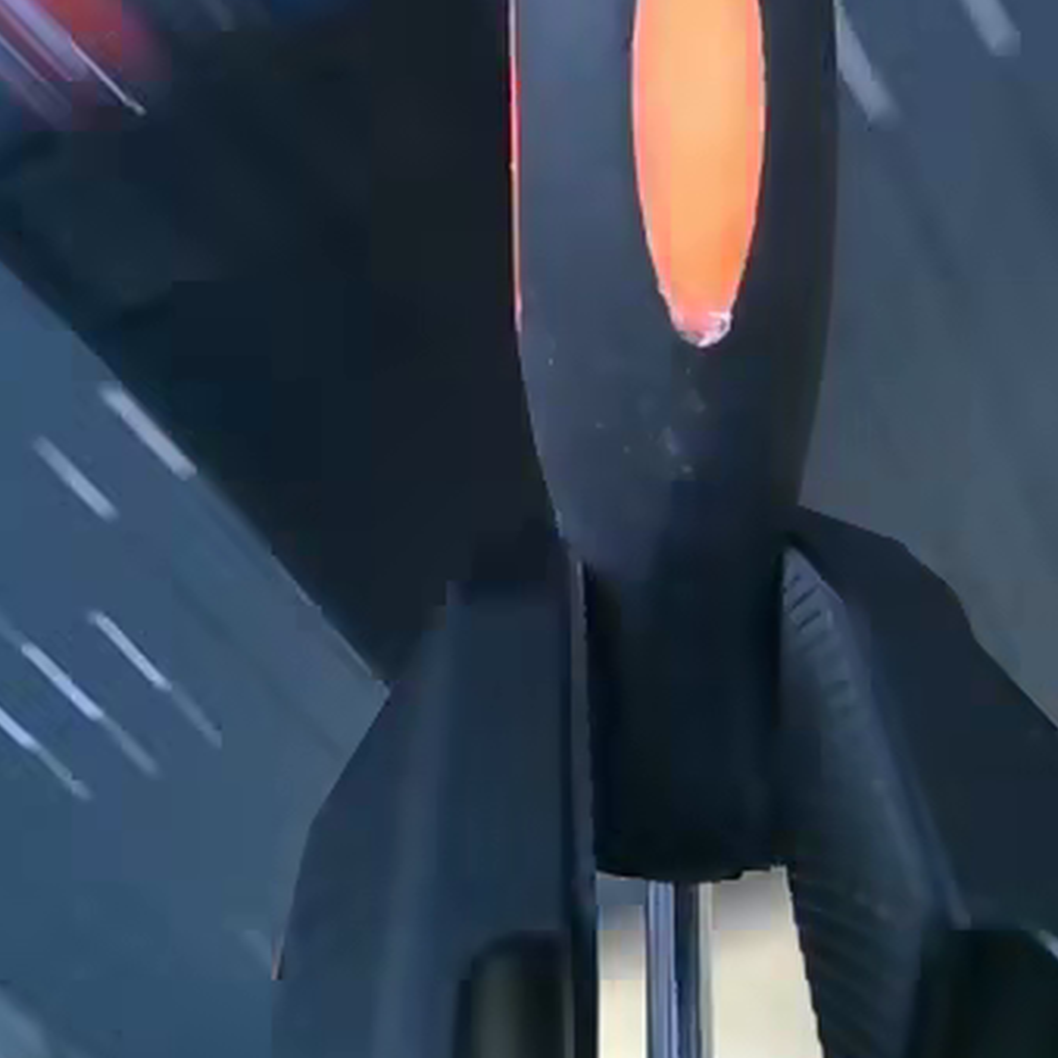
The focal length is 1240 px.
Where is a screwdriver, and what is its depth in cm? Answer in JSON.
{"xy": [675, 151], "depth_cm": 7.9}
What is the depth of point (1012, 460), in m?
0.261
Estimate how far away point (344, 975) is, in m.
0.058
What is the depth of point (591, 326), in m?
0.082
